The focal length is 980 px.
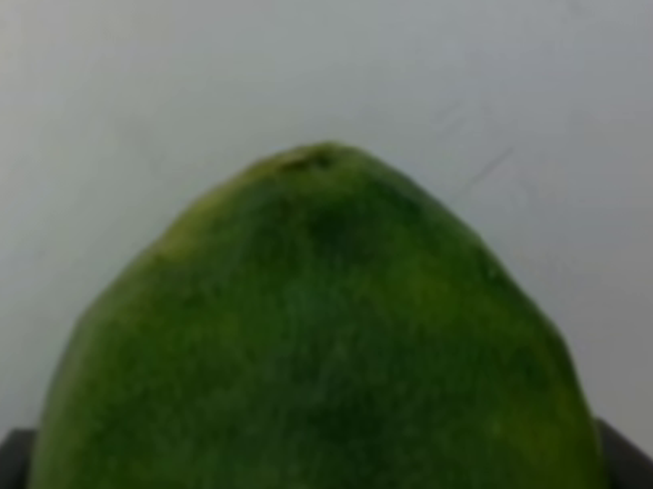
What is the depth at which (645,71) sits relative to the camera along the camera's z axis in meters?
0.160

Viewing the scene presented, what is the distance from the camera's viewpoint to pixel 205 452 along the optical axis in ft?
0.267

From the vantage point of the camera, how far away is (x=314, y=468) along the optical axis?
3.18 inches

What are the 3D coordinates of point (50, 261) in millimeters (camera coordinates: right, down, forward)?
(-38, 2, 135)

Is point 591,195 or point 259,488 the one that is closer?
point 259,488

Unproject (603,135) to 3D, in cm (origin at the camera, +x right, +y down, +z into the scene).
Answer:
(4.4, -1.7, 16.0)

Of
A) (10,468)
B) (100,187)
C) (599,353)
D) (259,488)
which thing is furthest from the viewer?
(599,353)

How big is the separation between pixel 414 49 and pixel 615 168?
42mm

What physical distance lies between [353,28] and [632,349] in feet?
0.251

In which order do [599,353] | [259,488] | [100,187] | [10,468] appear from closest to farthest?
[259,488]
[10,468]
[100,187]
[599,353]

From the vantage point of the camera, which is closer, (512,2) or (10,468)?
(10,468)

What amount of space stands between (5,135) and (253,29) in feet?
0.121

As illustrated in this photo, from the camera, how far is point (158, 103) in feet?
0.442

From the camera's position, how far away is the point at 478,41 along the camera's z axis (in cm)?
14.9

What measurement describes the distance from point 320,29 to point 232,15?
0.043ft

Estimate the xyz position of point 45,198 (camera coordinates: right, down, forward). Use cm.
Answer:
(-3.8, -0.6, 13.3)

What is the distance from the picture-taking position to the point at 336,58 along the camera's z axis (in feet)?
0.465

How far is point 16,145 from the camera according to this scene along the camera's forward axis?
13.0cm

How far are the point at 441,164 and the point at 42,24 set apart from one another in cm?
6.2

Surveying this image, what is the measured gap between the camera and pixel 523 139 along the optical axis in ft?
0.510

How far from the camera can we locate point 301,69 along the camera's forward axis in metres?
0.140
